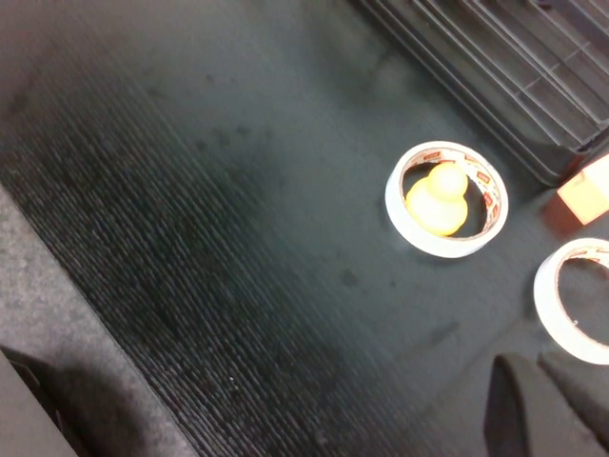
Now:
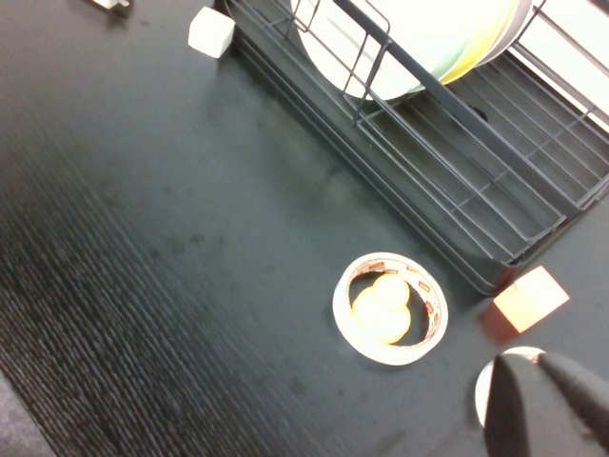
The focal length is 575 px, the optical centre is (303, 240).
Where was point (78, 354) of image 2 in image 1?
[131, 245]
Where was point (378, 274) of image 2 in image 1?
[433, 164]
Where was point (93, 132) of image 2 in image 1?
[132, 18]
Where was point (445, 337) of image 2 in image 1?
[504, 229]
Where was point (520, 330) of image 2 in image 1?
[584, 222]
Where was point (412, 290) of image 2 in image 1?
[470, 181]
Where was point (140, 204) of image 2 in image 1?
[184, 94]
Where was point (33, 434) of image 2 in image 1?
[94, 320]
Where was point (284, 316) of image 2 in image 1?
[335, 209]
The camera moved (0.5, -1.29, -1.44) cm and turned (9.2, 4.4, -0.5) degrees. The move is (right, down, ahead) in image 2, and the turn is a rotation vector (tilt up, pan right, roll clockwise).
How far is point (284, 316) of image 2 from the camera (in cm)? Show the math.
In image 1: (335, 209)
Lens distortion: small
With the camera's turn undone = (335, 209) rotated by (-9.2, -4.4, 0.5) degrees = (291, 302)
Shift in y = 302 − 316 = -14 px
Pixels from centre = 302 − 240 = 62 px
Depth = (focal length × move down − pixels from centre × move ahead) ÷ shift = (575 × (-1.29) − 62 × (-1.44)) ÷ (-14) = (-741.75 − (-89.28)) ÷ (-14) = -652.47 ÷ (-14) = 46.6 cm
